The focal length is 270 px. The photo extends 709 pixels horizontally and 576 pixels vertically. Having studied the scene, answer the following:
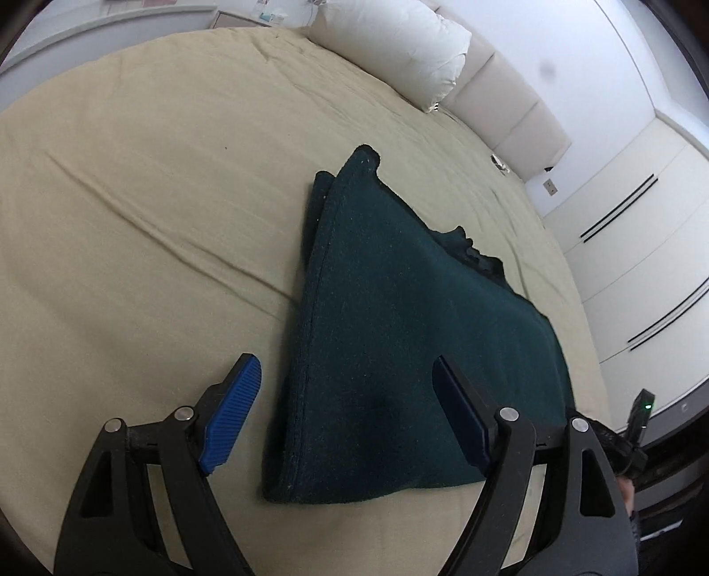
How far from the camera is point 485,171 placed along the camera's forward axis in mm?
915

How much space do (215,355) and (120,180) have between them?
128 millimetres

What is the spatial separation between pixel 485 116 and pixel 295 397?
211.4 cm

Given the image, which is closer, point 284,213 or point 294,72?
point 284,213

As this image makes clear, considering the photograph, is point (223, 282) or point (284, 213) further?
point (284, 213)

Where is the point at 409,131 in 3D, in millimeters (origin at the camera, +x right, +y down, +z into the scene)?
(143, -348, 536)

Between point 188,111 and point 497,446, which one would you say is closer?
point 497,446

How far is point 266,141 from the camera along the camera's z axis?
0.727ft

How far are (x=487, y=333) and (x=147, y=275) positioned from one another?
0.29m

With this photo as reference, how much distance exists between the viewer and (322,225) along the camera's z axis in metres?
0.18

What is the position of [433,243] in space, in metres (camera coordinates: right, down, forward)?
(0.088, -0.043, 0.267)

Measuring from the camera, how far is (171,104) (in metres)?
0.17

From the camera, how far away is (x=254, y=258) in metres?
0.16

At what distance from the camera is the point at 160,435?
0.187 ft

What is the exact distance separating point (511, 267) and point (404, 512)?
455mm

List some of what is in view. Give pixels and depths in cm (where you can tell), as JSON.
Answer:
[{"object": "white pillow", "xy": [399, 49]}, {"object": "dark teal garment", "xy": [390, 337], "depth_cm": 17.4}, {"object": "beige bed sheet", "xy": [133, 186], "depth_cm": 12.6}]

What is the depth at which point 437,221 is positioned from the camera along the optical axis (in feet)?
1.10

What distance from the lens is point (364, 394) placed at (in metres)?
0.14
